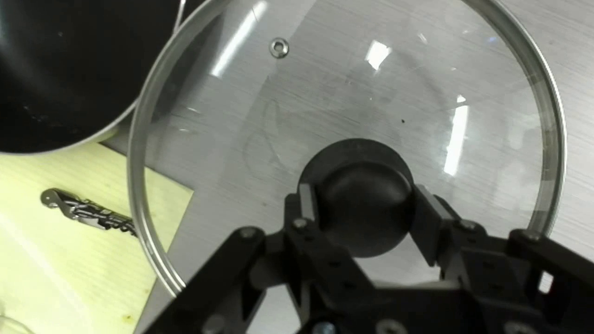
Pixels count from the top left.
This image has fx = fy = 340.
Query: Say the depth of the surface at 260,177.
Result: 342 millimeters
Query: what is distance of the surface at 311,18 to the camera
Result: 299 millimeters
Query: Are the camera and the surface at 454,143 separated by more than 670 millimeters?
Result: No
